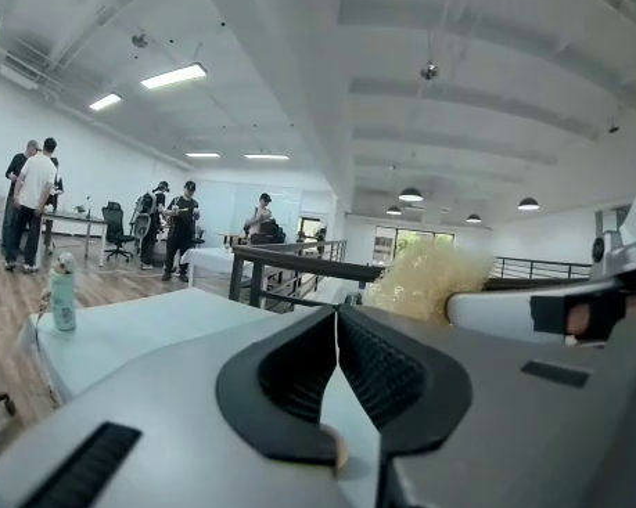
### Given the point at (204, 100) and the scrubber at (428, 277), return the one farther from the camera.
the point at (204, 100)

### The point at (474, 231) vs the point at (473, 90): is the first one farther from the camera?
yes

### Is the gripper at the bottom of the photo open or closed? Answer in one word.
Closed

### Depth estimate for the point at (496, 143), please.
3.09 metres

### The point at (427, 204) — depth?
5.68 metres

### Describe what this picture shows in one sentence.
A gripper's black fingers are in the foreground of a bright, white-walled room with a wooden floor, where several people stand in the background near tables and a dark railing.

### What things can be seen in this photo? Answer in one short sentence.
There are people, tables, a light green bottle, an office chair, a dark railing, a fluffy yellowish object, ceiling lights and a gripper.

